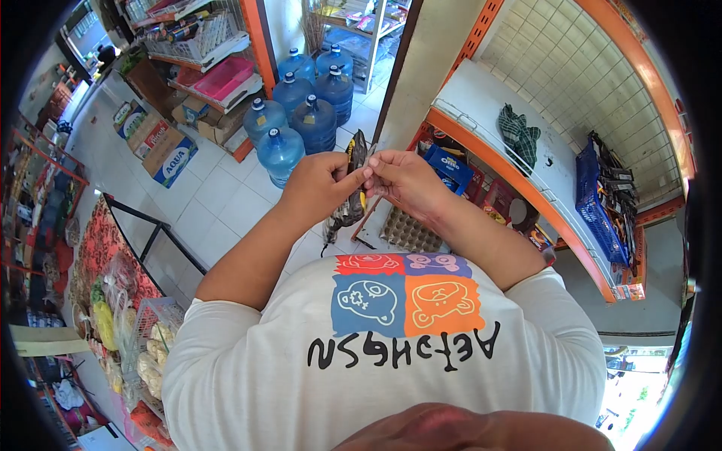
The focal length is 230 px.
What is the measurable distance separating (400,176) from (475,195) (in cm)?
70.8

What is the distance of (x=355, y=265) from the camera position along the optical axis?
271 millimetres

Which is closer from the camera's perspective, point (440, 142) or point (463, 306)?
point (463, 306)

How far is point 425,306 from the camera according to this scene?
0.694 feet

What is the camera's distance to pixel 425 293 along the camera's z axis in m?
0.224

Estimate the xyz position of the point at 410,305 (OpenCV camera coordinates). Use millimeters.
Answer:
(59, 74, 217)

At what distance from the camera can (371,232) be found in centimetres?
133.1

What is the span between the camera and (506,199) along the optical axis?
90.8 centimetres

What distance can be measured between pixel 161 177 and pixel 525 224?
2339 millimetres

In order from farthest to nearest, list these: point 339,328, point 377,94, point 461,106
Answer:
point 377,94 → point 461,106 → point 339,328

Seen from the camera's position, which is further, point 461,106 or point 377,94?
point 377,94

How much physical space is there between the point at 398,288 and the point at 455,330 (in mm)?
75

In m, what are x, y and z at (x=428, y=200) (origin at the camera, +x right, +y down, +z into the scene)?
(0.093, -0.036, 0.266)

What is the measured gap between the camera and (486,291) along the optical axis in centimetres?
21.1

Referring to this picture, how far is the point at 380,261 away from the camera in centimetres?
27.9

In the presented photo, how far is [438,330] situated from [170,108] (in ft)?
7.733

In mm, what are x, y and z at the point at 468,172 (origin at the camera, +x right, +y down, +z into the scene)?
(406, -203, 710)

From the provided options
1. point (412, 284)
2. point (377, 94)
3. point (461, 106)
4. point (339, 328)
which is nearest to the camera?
point (339, 328)

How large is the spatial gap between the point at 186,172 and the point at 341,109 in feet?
4.452

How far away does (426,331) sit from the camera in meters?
0.189

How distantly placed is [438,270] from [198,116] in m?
1.771

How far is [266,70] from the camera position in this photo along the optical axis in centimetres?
109.8

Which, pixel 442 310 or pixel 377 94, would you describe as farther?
pixel 377 94
